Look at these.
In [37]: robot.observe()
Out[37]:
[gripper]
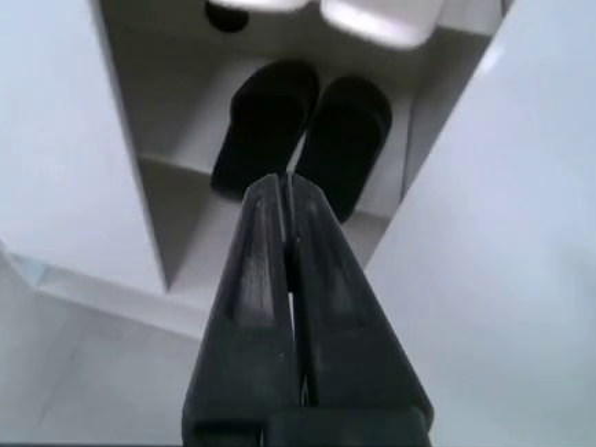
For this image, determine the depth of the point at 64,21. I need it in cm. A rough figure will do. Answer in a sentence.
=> The z-distance from the camera to the point at 64,21 is 24 cm.
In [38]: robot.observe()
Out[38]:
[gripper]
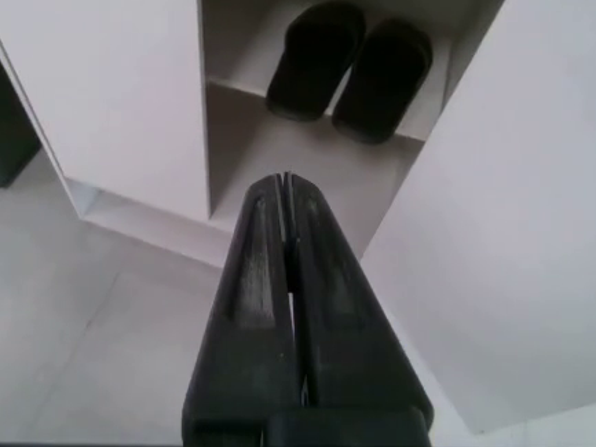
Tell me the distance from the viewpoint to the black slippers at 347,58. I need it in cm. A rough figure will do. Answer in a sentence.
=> The black slippers at 347,58 have a depth from the camera of 53 cm.
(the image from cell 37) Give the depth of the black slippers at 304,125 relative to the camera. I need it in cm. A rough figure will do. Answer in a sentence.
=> The photo places the black slippers at 304,125 at a depth of 48 cm.
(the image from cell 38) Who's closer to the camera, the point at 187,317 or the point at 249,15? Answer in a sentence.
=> In the depth comparison of the point at 187,317 and the point at 249,15, the closer one is the point at 249,15.
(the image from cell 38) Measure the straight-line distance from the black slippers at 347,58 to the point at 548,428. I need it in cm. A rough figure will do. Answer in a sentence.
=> From the black slippers at 347,58 to the point at 548,428 it is 62 cm.
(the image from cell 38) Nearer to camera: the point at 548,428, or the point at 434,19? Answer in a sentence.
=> Of the point at 548,428 and the point at 434,19, the one in front from the camera's view is the point at 434,19.
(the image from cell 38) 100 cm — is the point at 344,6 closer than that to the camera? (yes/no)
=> Yes
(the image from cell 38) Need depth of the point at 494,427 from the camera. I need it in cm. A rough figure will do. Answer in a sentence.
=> The point at 494,427 lies at roughly 66 cm from the camera.
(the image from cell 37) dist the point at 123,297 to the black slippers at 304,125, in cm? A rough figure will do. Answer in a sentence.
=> The 3D distance between the point at 123,297 and the black slippers at 304,125 comes to 41 cm.
